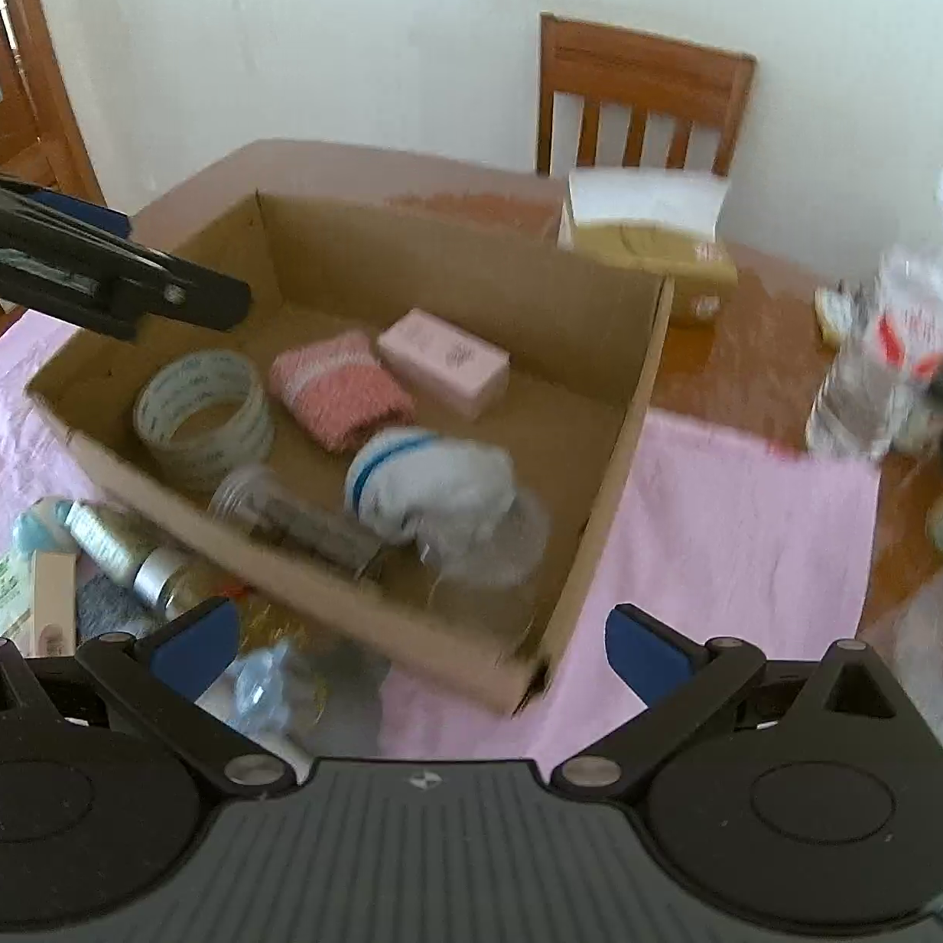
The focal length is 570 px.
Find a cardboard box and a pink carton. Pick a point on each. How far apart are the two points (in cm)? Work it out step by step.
Cardboard box: at (581, 326), depth: about 32.5 cm
Pink carton: at (466, 371), depth: about 34.5 cm
Difference across the image: about 7.3 cm
Depth difference = 34.5 - 32.5 = 2.0 cm
Total distance = sqrt(difference across the image^2 + depth difference^2) = sqrt(7.3^2 + 2.0^2) = 7.6 cm
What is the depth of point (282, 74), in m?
1.13
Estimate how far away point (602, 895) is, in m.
0.04
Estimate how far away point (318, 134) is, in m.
1.24
